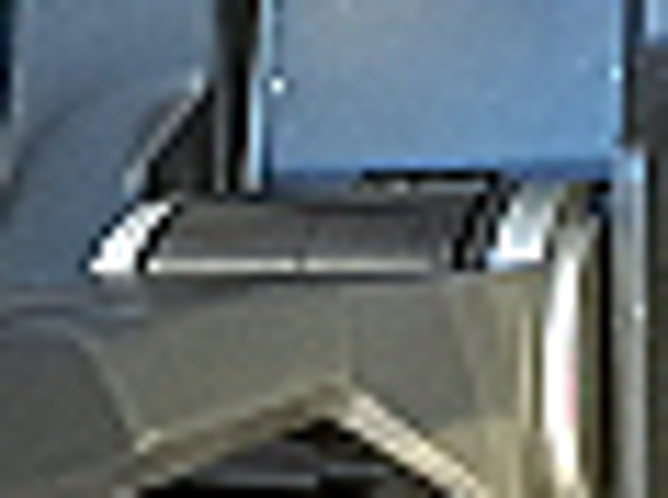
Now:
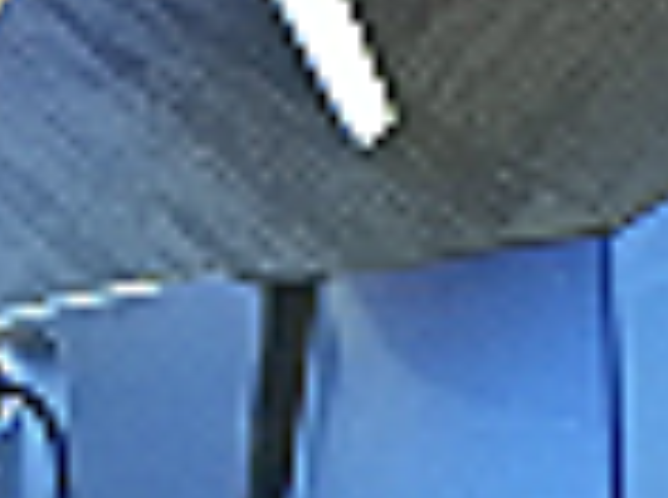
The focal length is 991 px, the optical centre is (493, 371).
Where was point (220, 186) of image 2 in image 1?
out of view
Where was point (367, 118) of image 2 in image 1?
out of view
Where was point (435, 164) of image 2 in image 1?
out of view
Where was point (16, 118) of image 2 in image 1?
out of view
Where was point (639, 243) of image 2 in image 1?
out of view
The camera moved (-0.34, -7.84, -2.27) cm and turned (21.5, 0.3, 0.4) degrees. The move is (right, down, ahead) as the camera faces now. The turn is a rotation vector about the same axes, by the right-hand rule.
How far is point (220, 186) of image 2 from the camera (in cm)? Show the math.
Same point in image 1: out of view, so can't triangulate
Depth ≈ 90.5 cm
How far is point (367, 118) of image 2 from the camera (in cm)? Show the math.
Same point in image 1: out of view, so can't triangulate
Depth ≈ 83.5 cm
